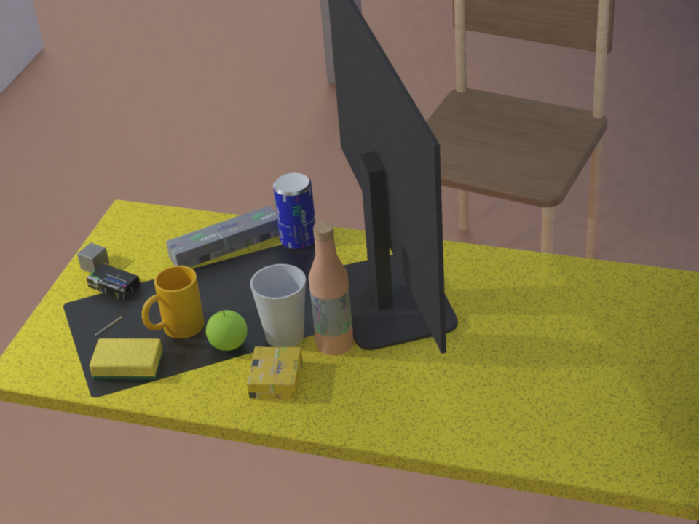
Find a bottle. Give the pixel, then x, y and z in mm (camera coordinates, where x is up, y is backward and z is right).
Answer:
[330, 295], at (-51, -2058, -29)

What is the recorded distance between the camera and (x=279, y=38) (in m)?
4.88

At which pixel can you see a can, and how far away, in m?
(295, 210), 2.303 m

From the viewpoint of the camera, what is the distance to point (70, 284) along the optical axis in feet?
7.62

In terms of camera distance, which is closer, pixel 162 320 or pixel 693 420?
pixel 693 420

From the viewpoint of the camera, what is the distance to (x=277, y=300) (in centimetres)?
207.8

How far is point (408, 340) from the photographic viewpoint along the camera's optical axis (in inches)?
84.28

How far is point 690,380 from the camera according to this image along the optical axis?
6.675ft

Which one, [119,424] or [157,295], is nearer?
[157,295]

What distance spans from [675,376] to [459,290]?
389 millimetres

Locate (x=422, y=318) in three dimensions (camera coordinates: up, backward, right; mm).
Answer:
(-91, -2174, 118)

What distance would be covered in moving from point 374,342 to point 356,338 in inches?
1.24

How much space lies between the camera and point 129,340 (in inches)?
84.68

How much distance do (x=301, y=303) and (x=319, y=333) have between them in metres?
0.06

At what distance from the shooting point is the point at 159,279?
2.17 metres

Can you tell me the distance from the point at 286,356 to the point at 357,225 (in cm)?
187.6

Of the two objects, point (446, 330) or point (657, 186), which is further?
point (657, 186)

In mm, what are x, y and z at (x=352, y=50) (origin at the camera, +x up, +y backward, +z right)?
(328, -2089, 5)

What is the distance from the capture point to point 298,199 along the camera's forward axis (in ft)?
7.52
